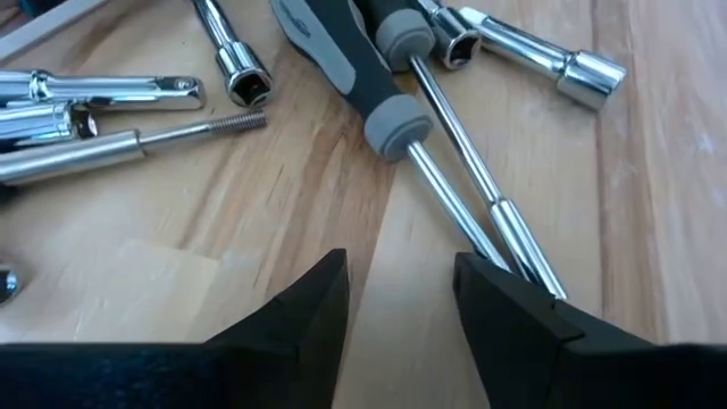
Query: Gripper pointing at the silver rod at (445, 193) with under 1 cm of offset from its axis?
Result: no
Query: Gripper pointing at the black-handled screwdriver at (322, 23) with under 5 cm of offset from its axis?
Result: no
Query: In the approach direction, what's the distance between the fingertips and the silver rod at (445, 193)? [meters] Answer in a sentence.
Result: In the pointing direction, the distance still to close between the jaws and the silver rod at (445, 193) is 0.007 m.
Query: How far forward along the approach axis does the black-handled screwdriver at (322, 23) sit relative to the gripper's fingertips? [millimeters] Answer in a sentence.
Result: Along the gripper's pointing direction, the black-handled screwdriver at (322, 23) lies ahead of the fingertips by 30 mm.
